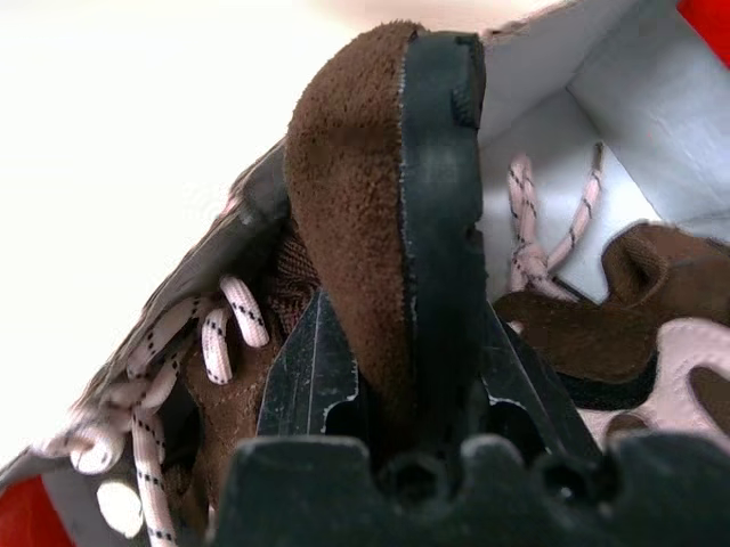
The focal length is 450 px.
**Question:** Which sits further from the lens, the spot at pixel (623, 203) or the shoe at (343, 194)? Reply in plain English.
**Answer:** I'd go with the spot at pixel (623, 203).

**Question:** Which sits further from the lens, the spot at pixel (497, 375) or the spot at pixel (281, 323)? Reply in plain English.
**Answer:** I'd go with the spot at pixel (281, 323).

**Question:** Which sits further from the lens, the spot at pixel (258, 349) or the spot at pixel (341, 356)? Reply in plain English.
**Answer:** I'd go with the spot at pixel (258, 349).

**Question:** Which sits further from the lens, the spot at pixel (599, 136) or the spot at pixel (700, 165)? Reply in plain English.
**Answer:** I'd go with the spot at pixel (599, 136).

